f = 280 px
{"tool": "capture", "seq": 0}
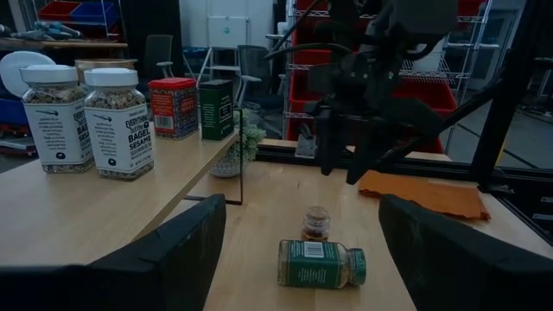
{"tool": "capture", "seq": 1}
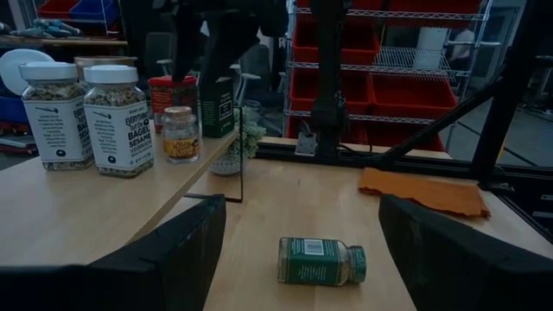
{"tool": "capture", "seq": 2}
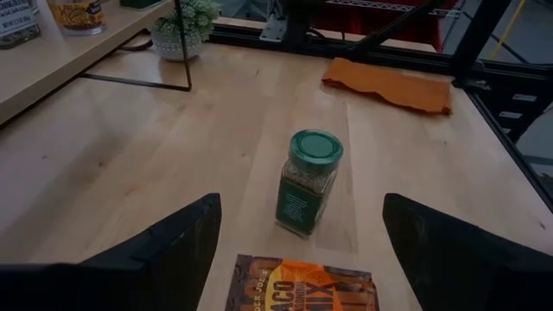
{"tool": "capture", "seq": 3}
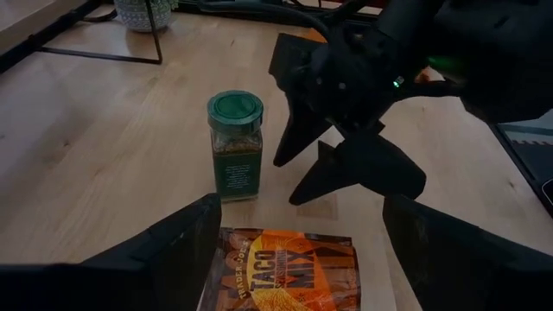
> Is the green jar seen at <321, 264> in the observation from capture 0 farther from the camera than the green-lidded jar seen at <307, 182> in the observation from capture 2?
Yep
